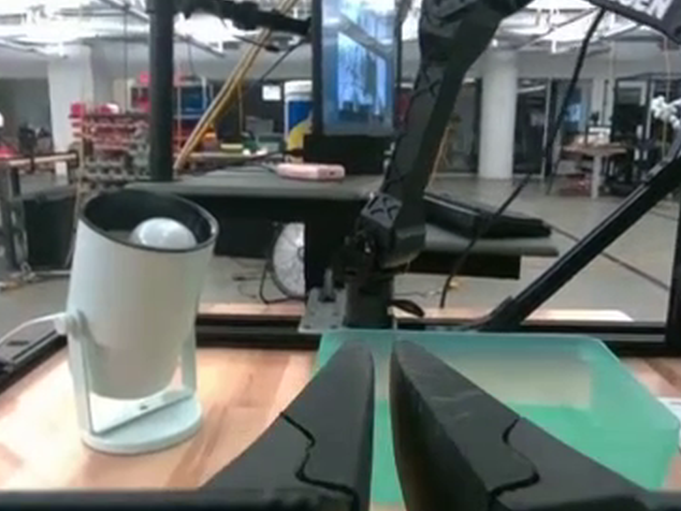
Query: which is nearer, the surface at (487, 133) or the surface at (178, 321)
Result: The surface at (178, 321).
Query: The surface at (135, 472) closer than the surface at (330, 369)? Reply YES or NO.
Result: NO.
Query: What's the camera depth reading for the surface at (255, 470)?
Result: About 6.1 centimetres.
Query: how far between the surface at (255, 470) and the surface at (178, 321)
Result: About 53.2 centimetres.
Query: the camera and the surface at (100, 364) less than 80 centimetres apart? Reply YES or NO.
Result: YES.
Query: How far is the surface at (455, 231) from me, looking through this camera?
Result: About 87.9 centimetres.
